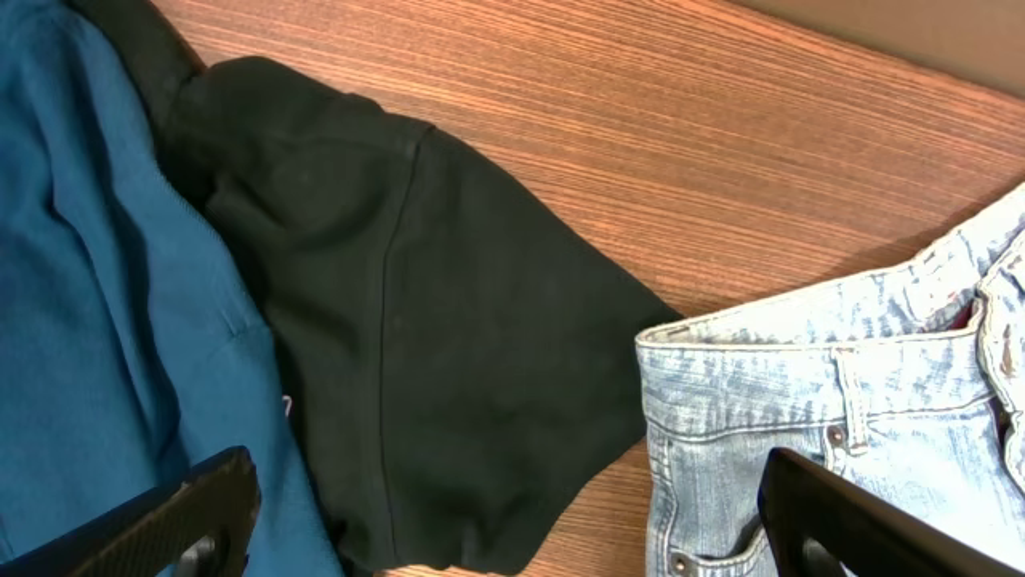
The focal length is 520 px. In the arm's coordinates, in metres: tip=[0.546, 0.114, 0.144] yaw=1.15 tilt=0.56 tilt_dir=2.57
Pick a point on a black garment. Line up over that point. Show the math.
Black garment: at (457, 319)
Where the gripper would land: (481, 394)
Offset right in the picture ~ -0.012 m
Offset up in the picture ~ 0.034 m
Picture right, in the arm's axes = (cos(yaw), sin(yaw)) = (cos(1.15), sin(1.15)) = (0.408, 0.913)
Picture up, in the arm's axes = (-sin(yaw), cos(yaw)) = (-0.913, 0.408)
Move = offset right * picture right + offset up * picture up = -0.012 * (0.408, 0.913) + 0.034 * (-0.913, 0.408) = (-0.036, 0.003) m
Target = tip + move = (0.546, 0.114) + (-0.036, 0.003) = (0.510, 0.117) m
Length of the move = sqrt((-0.036)**2 + 0.003**2) = 0.036 m
Lined up before moving (within 0.02 m)? 0.036 >= 0.02, so no
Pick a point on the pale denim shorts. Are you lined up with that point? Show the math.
Pale denim shorts: at (835, 371)
Where the gripper would land: (481, 394)
Offset right in the picture ~ 0.167 m
Offset up in the picture ~ 0.012 m
Picture right, in the arm's axes = (cos(yaw), sin(yaw)) = (cos(1.15), sin(1.15)) = (0.408, 0.913)
Picture up, in the arm's axes = (-sin(yaw), cos(yaw)) = (-0.913, 0.408)
Move = offset right * picture right + offset up * picture up = 0.167 * (0.408, 0.913) + 0.012 * (-0.913, 0.408) = (0.057, 0.157) m
Target = tip + move = (0.546, 0.114) + (0.057, 0.157) = (0.603, 0.271) m
Length of the move = sqrt(0.057**2 + 0.157**2) = 0.167 m
Lined up (within 0.02 m)? 0.167 >= 0.02, so no
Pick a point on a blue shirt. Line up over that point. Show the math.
Blue shirt: at (140, 387)
Where the gripper would land: (481, 394)
Offset right in the picture ~ -0.140 m
Offset up in the picture ~ 0.005 m
Picture right, in the arm's axes = (cos(yaw), sin(yaw)) = (cos(1.15), sin(1.15)) = (0.408, 0.913)
Picture up, in the arm's axes = (-sin(yaw), cos(yaw)) = (-0.913, 0.408)
Move = offset right * picture right + offset up * picture up = -0.140 * (0.408, 0.913) + 0.005 * (-0.913, 0.408) = (-0.062, -0.126) m
Target = tip + move = (0.546, 0.114) + (-0.062, -0.126) = (0.484, -0.012) m
Length of the move = sqrt((-0.062)**2 + (-0.126)**2) = 0.140 m
Lined up before moving (within 0.02 m)? 0.140 >= 0.02, so no
